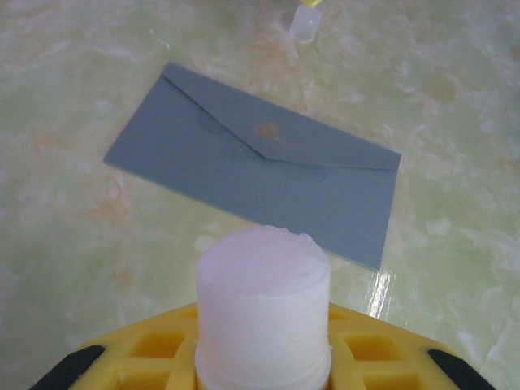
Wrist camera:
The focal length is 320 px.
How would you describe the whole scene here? A closed envelope in a dull blue-grey rests at an angle on a shiny, pale green surface with marble-like markings. At the bottom, yellow gripper parts with black ends sit on either side of a whitish cylinder. Near the top edge, part of a small translucent white and yellow object is visible.
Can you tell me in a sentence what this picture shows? A grey-blue envelope lies on a greenish marbled surface in front of a yellow gripper with a whitish, rounded part in the middle.
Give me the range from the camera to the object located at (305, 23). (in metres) ~0.308 metres
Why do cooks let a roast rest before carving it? Resting helps the meat hold on to more of its juices when it is cut.
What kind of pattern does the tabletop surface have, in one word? Marbled
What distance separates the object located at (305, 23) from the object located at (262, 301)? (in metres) ~0.320 metres
